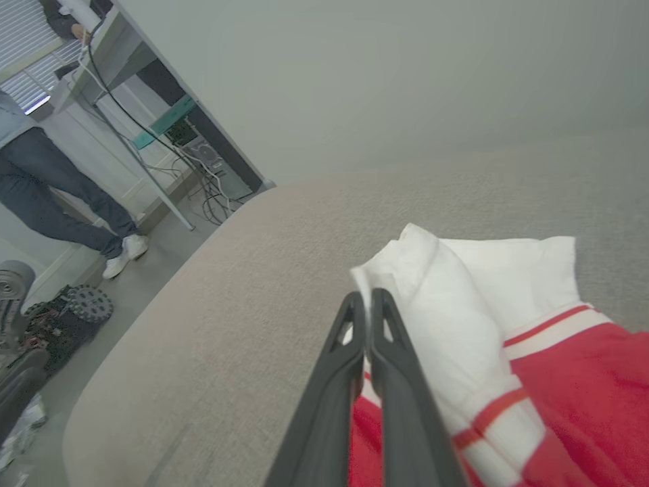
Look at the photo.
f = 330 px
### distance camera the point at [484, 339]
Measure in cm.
Approximately 12.7 centimetres.

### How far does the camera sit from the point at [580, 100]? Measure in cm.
Approximately 46.0 centimetres.

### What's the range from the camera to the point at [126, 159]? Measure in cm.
Approximately 245.5 centimetres.

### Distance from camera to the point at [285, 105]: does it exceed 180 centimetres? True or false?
False.

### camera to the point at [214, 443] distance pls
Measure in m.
Approximately 0.243 metres.

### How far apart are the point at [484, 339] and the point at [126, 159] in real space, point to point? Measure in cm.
Approximately 278.1 centimetres.

